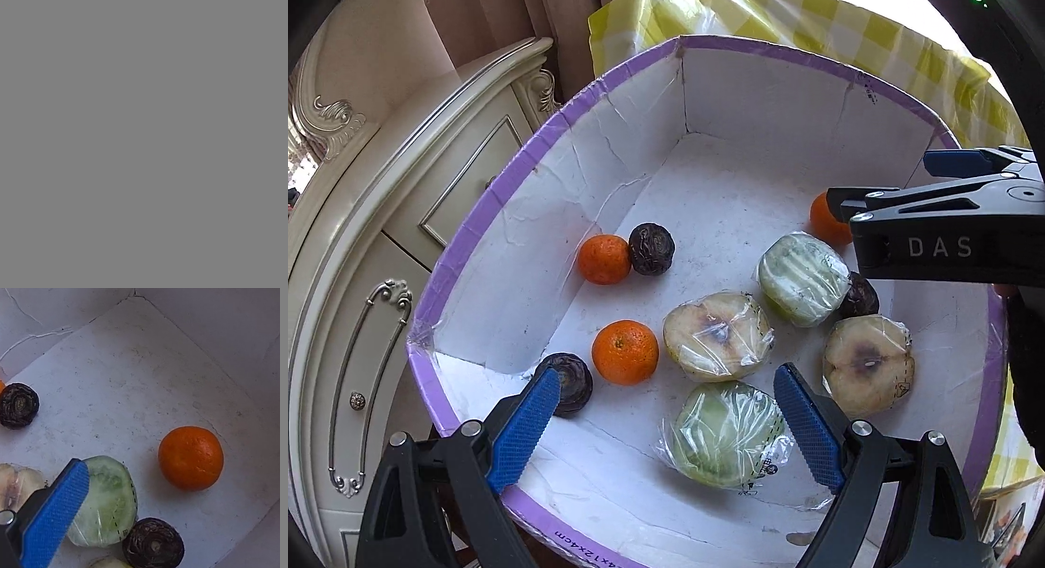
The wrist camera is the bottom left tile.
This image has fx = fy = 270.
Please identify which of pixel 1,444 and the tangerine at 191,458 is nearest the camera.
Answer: the tangerine at 191,458
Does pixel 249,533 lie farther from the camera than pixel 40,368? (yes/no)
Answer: no
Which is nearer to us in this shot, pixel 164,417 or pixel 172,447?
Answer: pixel 172,447
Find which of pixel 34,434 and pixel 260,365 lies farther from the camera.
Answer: pixel 34,434
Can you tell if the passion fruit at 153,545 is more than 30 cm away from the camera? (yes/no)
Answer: no
